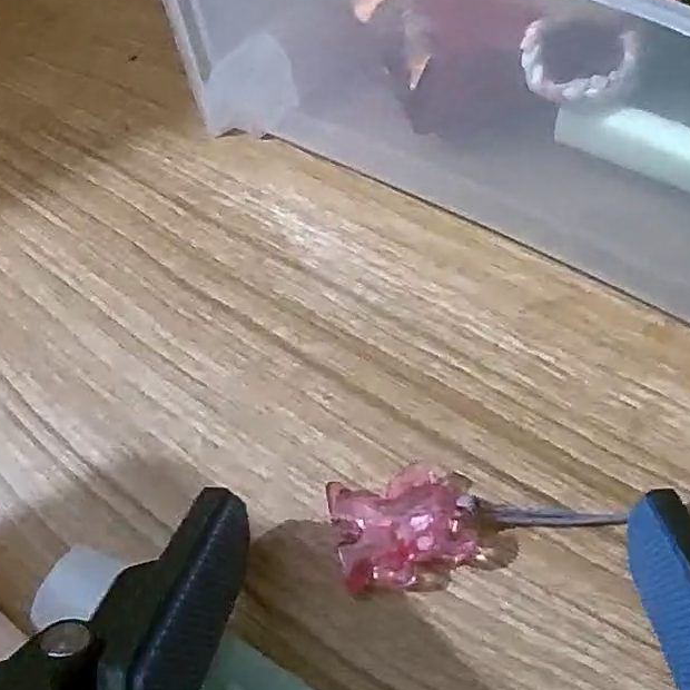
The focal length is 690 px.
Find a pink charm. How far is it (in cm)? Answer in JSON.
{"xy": [400, 538], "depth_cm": 12.1}
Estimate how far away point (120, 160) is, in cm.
19.2
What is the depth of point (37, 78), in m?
0.23
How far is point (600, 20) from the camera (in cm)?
10.1
